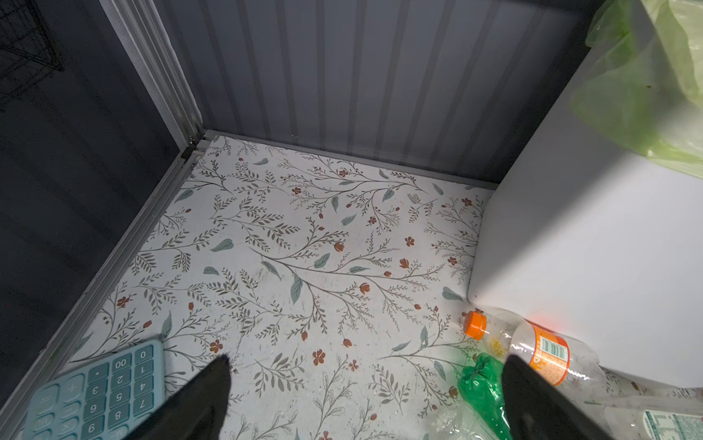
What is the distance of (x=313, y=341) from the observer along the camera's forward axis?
36.1 cm

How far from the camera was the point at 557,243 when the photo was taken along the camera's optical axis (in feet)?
0.778

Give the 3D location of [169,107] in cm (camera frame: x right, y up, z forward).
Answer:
(-32.9, 19.2, 51.3)

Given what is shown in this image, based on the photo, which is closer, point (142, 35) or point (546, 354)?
point (546, 354)

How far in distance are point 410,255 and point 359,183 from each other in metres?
0.158

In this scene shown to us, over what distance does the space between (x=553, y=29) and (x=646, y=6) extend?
14.8cm

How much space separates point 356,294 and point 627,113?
1.083 ft

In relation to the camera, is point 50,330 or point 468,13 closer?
point 468,13

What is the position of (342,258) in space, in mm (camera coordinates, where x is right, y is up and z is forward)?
(-13, -55, 426)

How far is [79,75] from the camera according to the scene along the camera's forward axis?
36.7 centimetres

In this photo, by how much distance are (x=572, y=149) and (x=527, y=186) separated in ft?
0.274

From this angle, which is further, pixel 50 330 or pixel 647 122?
pixel 50 330

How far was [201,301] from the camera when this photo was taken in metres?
0.378

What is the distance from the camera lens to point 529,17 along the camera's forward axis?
0.336m

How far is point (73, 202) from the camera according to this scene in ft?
1.267

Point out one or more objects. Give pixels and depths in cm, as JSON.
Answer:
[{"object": "calculator", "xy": [93, 397], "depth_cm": 30.1}]

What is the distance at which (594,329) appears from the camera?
0.304 meters

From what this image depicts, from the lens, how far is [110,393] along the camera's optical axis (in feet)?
0.998
